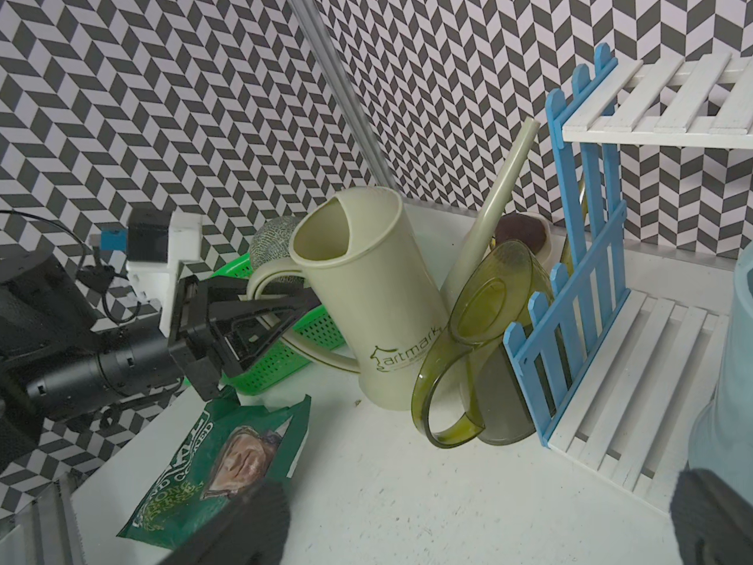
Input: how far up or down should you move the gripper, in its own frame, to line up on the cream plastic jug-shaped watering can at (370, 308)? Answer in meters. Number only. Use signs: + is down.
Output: 0.093
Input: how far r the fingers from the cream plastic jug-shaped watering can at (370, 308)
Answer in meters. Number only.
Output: 0.234
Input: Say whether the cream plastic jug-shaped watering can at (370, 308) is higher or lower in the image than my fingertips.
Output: higher
